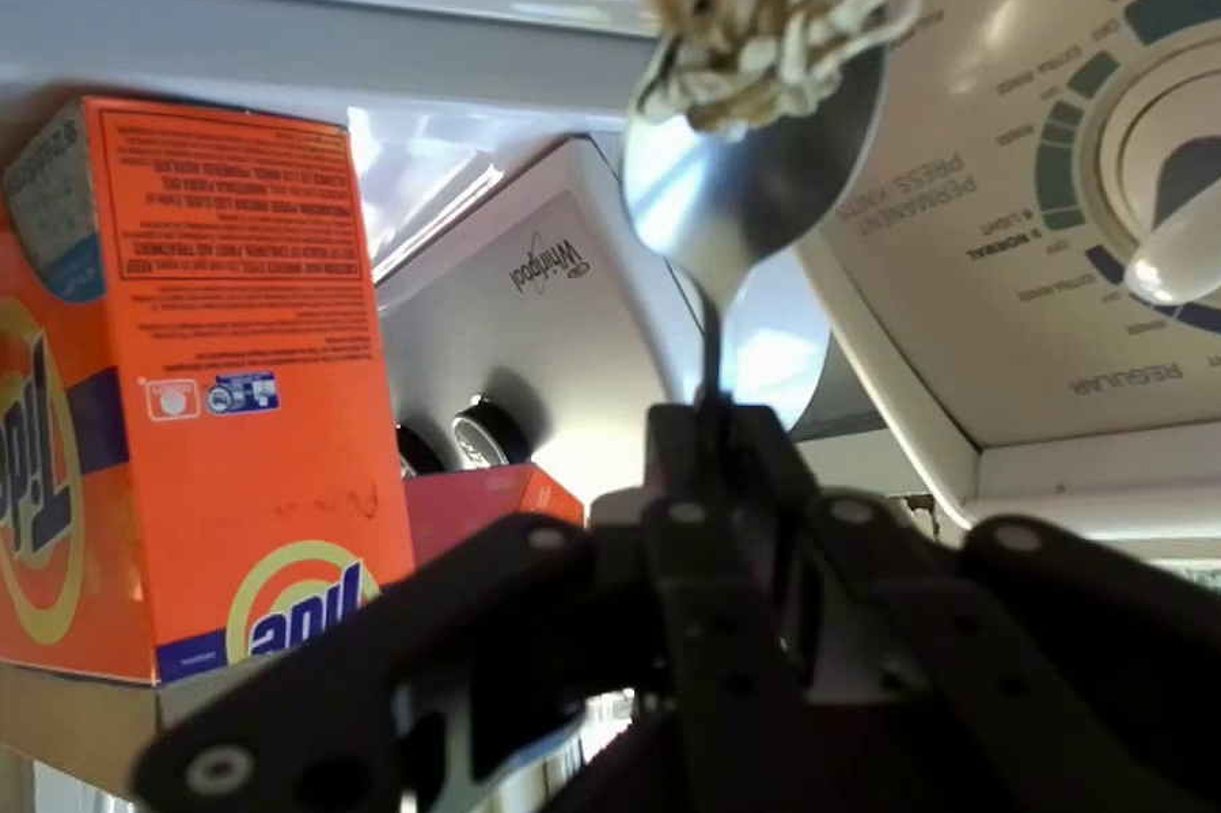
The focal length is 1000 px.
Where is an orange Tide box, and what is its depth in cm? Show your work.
Position in the image: (148, 291)
Opposite edges: (116, 99), (207, 670)
Span in the image = sqrt((207 - 116)**2 + (670 - 99)**2) = 578 px
Real span ~ 17.9 cm
Depth = focal length * real span / span in the image = 1000 * 17.9 / 578 = 31.0 cm
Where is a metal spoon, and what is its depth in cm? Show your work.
Position in the image: (728, 200)
Opposite edges: (629, 130), (804, 233)
Span in the image = sqrt((804 - 629)**2 + (233 - 130)**2) = 203 px
Real span ~ 3.0 cm
Depth = focal length * real span / span in the image = 1000 * 3.0 / 203 = 14.8 cm
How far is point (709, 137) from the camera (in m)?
0.145
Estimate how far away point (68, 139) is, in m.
0.313
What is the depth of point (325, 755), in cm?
8.6
